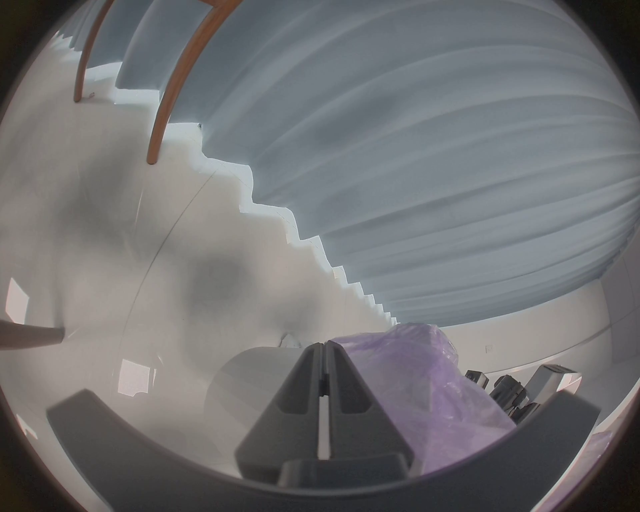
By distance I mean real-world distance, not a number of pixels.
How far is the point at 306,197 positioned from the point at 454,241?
616 mm

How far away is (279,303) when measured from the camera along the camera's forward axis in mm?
540

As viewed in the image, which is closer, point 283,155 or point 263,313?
point 283,155

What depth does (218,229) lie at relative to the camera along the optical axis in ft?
1.385

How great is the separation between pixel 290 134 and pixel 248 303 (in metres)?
0.475

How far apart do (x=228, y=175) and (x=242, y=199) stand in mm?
90

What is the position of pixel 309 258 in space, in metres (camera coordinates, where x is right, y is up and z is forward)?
(-0.040, -0.008, 0.725)

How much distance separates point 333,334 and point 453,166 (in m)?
0.758

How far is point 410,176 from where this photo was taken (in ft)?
1.379

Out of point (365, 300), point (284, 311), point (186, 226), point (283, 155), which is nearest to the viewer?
point (186, 226)

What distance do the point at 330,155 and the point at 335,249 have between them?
44.8 centimetres

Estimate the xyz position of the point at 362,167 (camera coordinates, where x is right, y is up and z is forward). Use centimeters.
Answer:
(12.0, 24.7, 44.1)

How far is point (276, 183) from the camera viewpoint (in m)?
0.440

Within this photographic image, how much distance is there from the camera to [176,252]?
12.65 inches

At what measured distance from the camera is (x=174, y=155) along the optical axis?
332 millimetres

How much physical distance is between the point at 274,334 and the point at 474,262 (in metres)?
0.895

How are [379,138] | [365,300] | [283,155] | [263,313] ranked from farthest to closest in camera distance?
[365,300]
[263,313]
[283,155]
[379,138]

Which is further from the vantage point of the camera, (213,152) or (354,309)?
(354,309)

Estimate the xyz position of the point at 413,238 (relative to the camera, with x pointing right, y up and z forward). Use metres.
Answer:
(0.341, 0.063, 0.581)

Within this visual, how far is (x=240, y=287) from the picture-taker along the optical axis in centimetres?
44.2

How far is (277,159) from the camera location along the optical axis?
443 millimetres

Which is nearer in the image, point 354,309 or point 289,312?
point 289,312

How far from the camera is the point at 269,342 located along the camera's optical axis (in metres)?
0.469
